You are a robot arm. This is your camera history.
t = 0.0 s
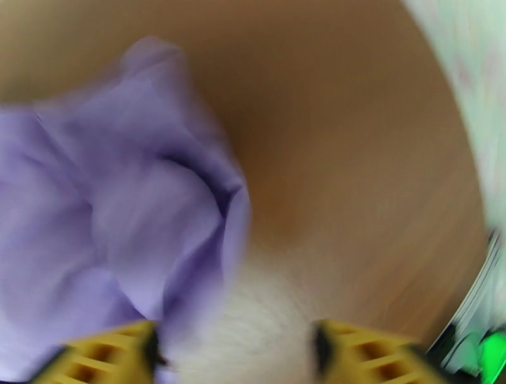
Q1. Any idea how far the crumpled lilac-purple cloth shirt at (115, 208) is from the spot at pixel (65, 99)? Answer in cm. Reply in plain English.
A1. Straight-line distance, the crumpled lilac-purple cloth shirt at (115, 208) to the spot at pixel (65, 99): 9.3 cm.

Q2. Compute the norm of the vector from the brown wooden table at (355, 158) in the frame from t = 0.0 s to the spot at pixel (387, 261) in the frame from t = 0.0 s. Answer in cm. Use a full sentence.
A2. The real-world distance between the brown wooden table at (355, 158) in the frame from t = 0.0 s and the spot at pixel (387, 261) in the frame from t = 0.0 s is approximately 10.8 cm.

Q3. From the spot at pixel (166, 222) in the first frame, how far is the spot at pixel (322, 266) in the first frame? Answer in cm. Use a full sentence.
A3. From the spot at pixel (166, 222) in the first frame to the spot at pixel (322, 266) in the first frame it is 12.8 cm.

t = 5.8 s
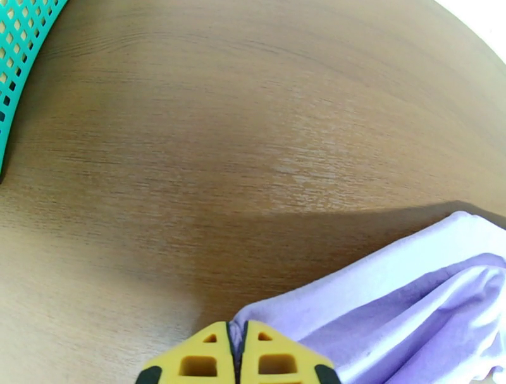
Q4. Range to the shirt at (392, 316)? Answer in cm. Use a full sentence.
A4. The picture puts the shirt at (392, 316) at a depth of 13.0 cm.

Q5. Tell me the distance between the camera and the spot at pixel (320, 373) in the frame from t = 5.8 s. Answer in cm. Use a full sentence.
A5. From where the picture was taken, the spot at pixel (320, 373) in the frame from t = 5.8 s is about 5.6 cm away.

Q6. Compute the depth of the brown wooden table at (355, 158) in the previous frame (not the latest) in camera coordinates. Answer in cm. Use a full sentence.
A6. The picture puts the brown wooden table at (355, 158) in the previous frame (not the latest) at a depth of 20.9 cm.

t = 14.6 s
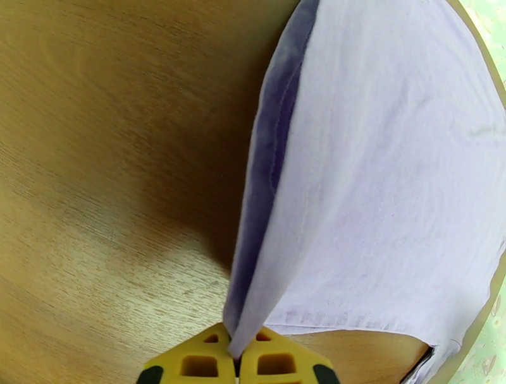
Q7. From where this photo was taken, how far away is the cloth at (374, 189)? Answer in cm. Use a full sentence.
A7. The estimated depth of the cloth at (374, 189) from the camera is 15.9 cm.

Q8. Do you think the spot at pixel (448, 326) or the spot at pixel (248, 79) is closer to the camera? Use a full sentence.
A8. In this photo, of the spot at pixel (448, 326) and the spot at pixel (248, 79), the one closer to the camera is the spot at pixel (248, 79).

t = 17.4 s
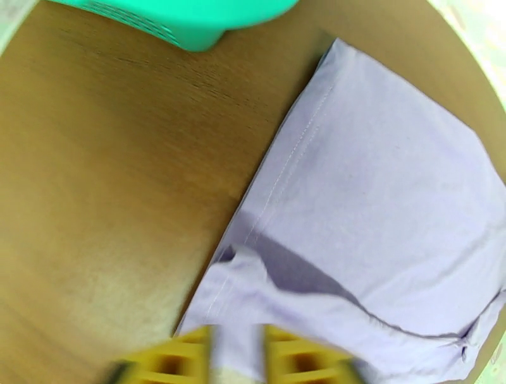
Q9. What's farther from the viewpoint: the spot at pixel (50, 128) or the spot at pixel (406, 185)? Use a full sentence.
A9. Checking the spot at pixel (50, 128) against the spot at pixel (406, 185), the farther from the camera turns out to be the spot at pixel (406, 185).

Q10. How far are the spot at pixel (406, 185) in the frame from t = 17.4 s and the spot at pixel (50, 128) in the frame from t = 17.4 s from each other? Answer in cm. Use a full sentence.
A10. distance from the spot at pixel (406, 185) in the frame from t = 17.4 s to the spot at pixel (50, 128) in the frame from t = 17.4 s is roughly 28.4 cm

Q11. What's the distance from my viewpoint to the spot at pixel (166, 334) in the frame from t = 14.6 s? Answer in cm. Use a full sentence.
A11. The scene depth at the spot at pixel (166, 334) in the frame from t = 14.6 s is 13.6 cm.

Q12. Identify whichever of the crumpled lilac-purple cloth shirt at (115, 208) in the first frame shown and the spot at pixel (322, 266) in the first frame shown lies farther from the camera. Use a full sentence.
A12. Measured from the camera, the farther of the crumpled lilac-purple cloth shirt at (115, 208) in the first frame shown and the spot at pixel (322, 266) in the first frame shown is the spot at pixel (322, 266) in the first frame shown.

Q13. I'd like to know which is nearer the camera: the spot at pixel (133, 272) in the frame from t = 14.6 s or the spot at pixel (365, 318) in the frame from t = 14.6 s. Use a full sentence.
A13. When the spot at pixel (133, 272) in the frame from t = 14.6 s and the spot at pixel (365, 318) in the frame from t = 14.6 s are compared by distance to the camera, the closer is the spot at pixel (133, 272) in the frame from t = 14.6 s.

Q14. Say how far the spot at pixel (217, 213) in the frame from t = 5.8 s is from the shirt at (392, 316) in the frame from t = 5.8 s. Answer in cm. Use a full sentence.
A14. A string stretched from the spot at pixel (217, 213) in the frame from t = 5.8 s to the shirt at (392, 316) in the frame from t = 5.8 s would measure 12.2 cm.

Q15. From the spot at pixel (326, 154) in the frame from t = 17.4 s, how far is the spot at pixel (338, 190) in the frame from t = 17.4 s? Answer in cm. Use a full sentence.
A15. distance from the spot at pixel (326, 154) in the frame from t = 17.4 s to the spot at pixel (338, 190) in the frame from t = 17.4 s is roughly 2.7 cm

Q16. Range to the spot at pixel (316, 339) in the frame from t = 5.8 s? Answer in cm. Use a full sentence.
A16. The distance from the camera to the spot at pixel (316, 339) in the frame from t = 5.8 s comes out to 12.2 cm.

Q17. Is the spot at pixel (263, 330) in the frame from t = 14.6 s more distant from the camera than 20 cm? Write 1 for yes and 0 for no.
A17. 0

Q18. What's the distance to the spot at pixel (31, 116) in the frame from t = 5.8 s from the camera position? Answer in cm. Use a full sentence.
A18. Relative to the camera, the spot at pixel (31, 116) in the frame from t = 5.8 s sits at a depth of 12.3 cm.

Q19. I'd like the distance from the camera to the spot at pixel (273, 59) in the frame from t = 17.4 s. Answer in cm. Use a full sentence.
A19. In camera coordinates, the spot at pixel (273, 59) in the frame from t = 17.4 s has a depth of 16.8 cm.

